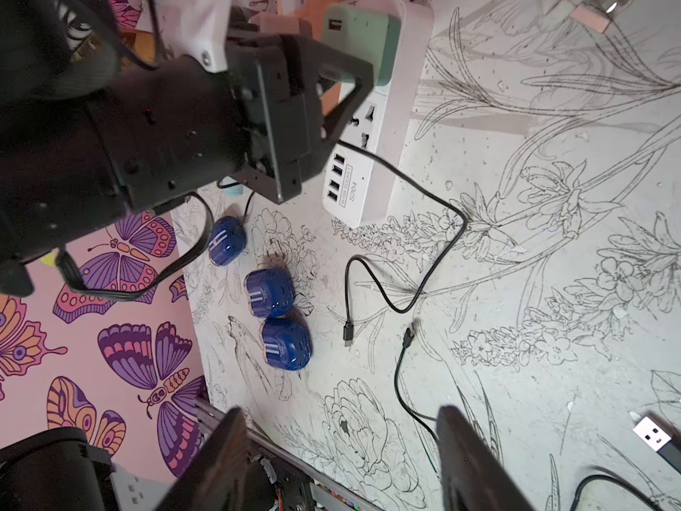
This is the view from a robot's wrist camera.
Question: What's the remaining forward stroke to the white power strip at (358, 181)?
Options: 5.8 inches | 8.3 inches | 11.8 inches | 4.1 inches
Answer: 8.3 inches

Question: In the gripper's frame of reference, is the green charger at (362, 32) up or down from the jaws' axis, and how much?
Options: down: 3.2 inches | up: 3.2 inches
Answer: up: 3.2 inches

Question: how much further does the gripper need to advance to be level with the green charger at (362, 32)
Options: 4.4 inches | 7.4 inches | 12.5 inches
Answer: 7.4 inches

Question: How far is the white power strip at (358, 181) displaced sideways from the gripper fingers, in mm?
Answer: Right: 12 millimetres.

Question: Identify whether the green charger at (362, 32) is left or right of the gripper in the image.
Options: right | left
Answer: right

